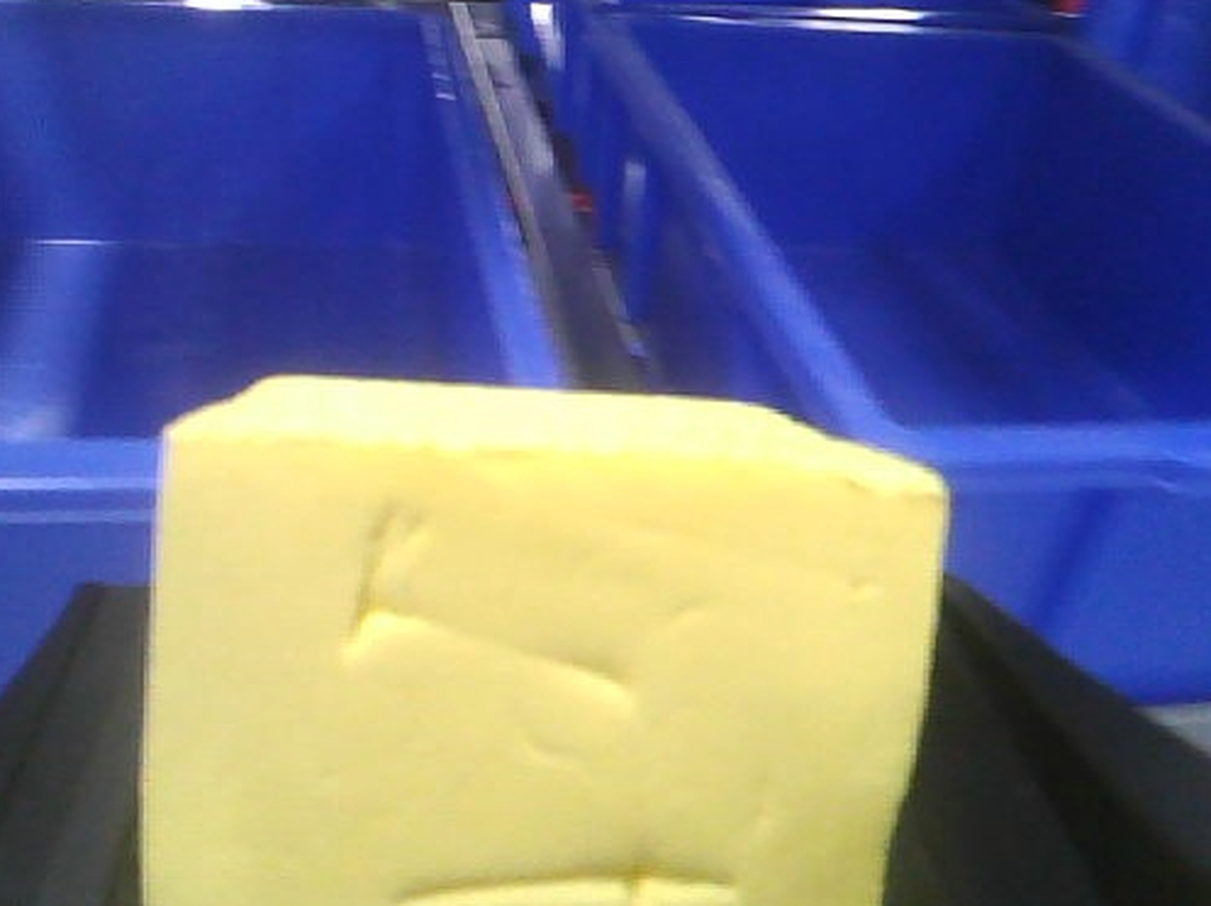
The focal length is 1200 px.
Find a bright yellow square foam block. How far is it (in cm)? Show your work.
Location: (539, 641)
Edge pixels: (148, 662), (927, 704)
Size in pixels = sqrt((927 - 148)^2 + (704 - 662)^2) = 780 px
Physical size ≈ 5.3 cm
Distance = focal length * physical size / size in pixels = 1200 * 5.3 / 780 = 8.2 cm
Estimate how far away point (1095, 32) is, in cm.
111.7
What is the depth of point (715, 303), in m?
0.578
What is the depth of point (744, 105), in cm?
85.4
